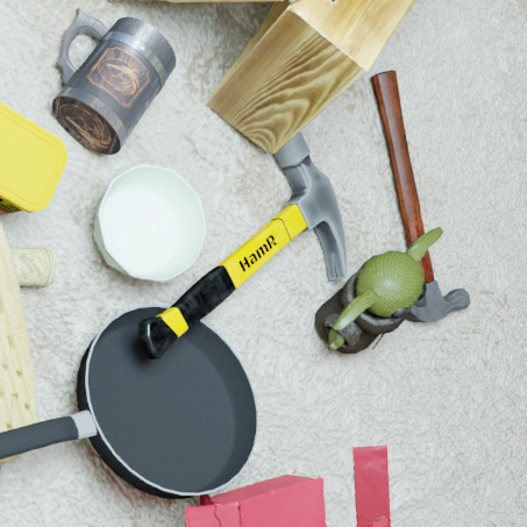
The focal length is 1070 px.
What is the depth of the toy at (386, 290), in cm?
118.8
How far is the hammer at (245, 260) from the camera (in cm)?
113.5
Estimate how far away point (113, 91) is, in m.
1.007
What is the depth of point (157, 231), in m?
1.050
